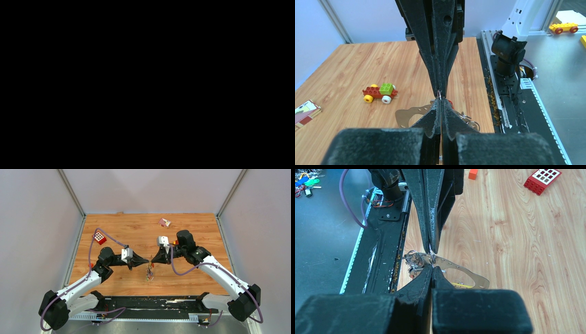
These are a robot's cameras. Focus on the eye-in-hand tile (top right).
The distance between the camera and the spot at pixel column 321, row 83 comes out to 0.572 m.
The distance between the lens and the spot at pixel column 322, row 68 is 0.641 m.
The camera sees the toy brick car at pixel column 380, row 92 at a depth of 0.464 m.
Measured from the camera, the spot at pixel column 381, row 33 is 0.787 m away.
